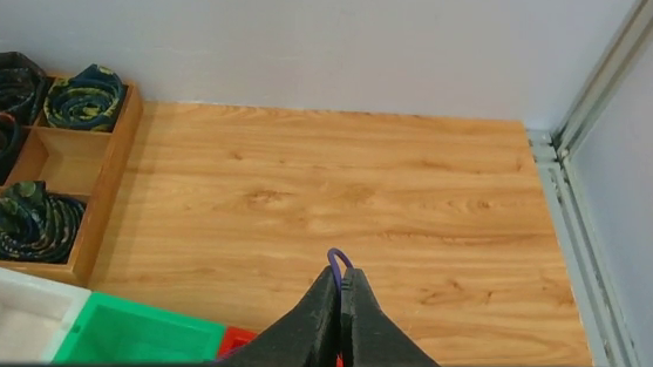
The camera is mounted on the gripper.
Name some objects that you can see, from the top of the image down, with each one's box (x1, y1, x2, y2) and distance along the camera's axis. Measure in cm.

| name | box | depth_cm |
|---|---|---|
| rolled dark cloth | [45, 64, 127, 131] | 59.6 |
| green plastic bin | [52, 293, 225, 363] | 45.1 |

